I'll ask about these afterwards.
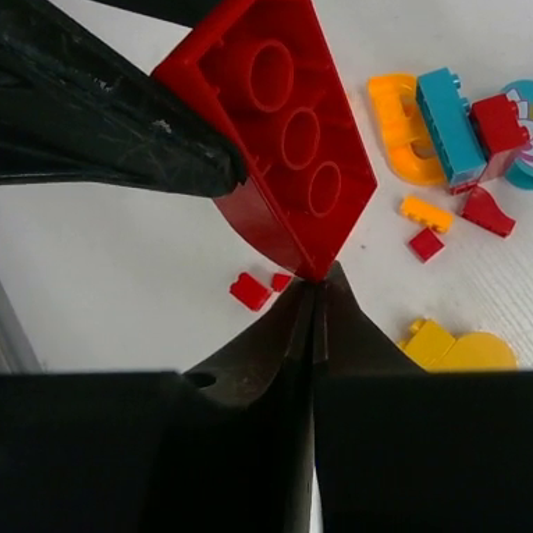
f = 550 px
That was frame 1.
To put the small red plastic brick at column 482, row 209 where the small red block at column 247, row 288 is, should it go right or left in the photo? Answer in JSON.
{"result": "left"}
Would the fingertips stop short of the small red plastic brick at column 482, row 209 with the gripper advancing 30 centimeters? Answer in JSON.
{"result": false}
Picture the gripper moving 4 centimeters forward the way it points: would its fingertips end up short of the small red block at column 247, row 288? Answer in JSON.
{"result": true}
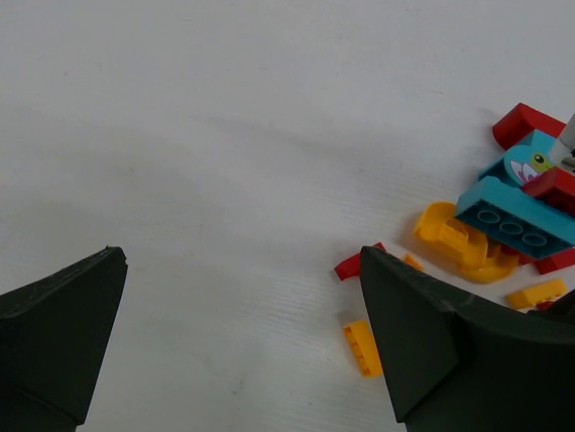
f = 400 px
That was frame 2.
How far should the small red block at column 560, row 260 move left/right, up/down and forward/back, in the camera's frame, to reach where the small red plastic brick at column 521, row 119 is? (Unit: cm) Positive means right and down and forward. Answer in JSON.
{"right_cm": -0.7, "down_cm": -10.4, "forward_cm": 2.9}
